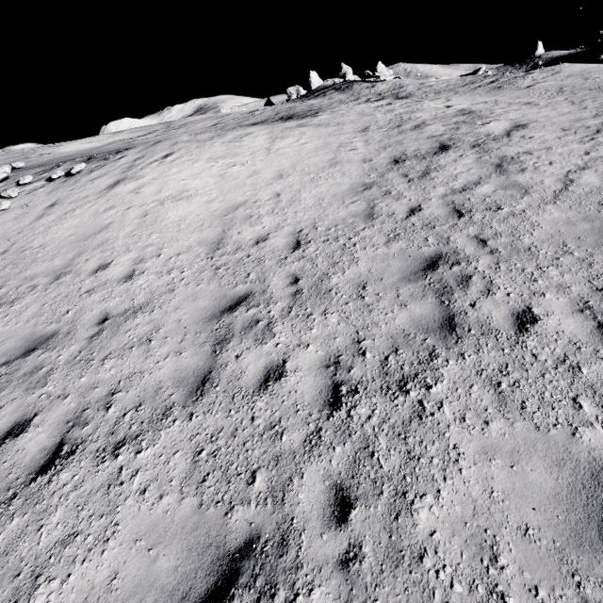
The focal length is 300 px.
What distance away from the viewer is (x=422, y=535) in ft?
10.0

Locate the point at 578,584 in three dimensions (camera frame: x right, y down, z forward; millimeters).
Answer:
(2428, 2478, 2639)

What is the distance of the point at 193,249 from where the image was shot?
7.84 m

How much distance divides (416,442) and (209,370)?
328 centimetres

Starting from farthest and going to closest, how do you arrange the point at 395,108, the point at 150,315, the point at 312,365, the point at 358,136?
the point at 395,108 → the point at 358,136 → the point at 150,315 → the point at 312,365

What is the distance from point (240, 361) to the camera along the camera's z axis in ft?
16.6

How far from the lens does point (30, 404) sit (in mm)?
5062

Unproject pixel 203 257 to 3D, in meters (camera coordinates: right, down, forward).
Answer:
(-2.47, -1.10, 7.57)

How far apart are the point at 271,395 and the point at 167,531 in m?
1.96

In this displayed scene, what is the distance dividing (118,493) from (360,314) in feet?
14.3

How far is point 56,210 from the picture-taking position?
10352mm

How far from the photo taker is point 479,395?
4016mm

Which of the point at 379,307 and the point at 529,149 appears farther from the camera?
the point at 529,149

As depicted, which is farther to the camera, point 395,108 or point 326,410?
point 395,108

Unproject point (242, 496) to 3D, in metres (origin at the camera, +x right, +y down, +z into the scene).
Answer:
(-0.70, 2.32, 3.59)

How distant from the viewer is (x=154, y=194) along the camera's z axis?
1012cm

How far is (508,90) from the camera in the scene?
21.6 metres

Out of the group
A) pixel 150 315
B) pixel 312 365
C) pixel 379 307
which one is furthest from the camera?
pixel 150 315

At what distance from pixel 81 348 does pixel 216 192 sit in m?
6.26

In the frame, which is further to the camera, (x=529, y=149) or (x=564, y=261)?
(x=529, y=149)

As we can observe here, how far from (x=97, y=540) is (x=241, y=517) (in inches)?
66.9

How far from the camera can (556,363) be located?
419 centimetres

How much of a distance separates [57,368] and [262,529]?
483 cm
